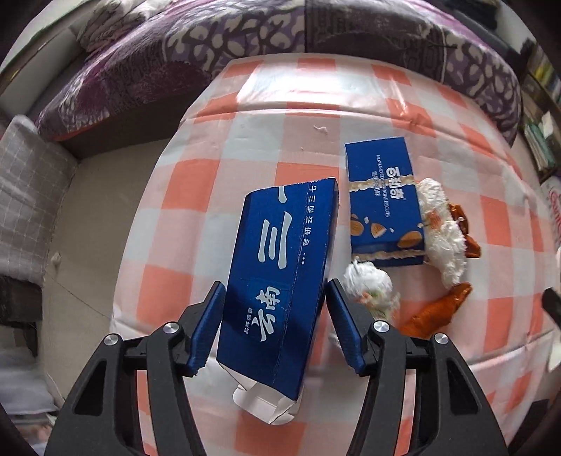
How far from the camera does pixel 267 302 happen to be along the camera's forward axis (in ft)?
0.342

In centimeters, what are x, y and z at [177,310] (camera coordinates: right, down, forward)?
(-8.5, 6.7, 16.5)

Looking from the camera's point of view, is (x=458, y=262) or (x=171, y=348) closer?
(x=171, y=348)

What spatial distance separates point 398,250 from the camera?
134mm

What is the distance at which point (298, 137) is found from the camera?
0.194 meters

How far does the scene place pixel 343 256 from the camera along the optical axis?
0.162 m

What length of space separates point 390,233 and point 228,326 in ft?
0.392

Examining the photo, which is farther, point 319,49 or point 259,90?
point 319,49

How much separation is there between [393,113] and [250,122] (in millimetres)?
159

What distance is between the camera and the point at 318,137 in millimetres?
191

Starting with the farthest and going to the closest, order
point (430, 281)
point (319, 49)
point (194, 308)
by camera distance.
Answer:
point (319, 49), point (430, 281), point (194, 308)

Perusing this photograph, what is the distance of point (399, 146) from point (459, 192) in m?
0.093

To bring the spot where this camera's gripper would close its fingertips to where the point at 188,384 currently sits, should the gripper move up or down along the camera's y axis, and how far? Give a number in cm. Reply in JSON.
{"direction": "down", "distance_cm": 9.8}

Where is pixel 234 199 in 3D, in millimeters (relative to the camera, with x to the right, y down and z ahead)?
(-37, -29, 187)

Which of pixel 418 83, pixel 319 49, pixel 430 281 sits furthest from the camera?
pixel 319 49

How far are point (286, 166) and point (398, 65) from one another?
308 millimetres

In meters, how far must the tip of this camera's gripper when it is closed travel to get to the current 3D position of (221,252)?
0.066

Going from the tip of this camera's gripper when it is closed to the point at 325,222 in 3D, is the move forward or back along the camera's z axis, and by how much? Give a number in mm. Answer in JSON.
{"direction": "back", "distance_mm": 28}

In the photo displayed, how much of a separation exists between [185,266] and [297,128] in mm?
167

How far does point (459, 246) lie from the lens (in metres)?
0.121

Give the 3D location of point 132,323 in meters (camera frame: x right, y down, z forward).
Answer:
(-0.140, 0.089, 0.163)

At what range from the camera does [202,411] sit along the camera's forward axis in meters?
0.133

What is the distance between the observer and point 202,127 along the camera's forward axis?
0.221 meters

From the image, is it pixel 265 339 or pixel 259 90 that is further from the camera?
pixel 259 90

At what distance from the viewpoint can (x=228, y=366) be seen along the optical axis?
0.338 ft

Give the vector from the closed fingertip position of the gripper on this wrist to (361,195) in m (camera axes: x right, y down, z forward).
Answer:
(0.064, -0.062, 0.021)

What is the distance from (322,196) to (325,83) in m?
0.204
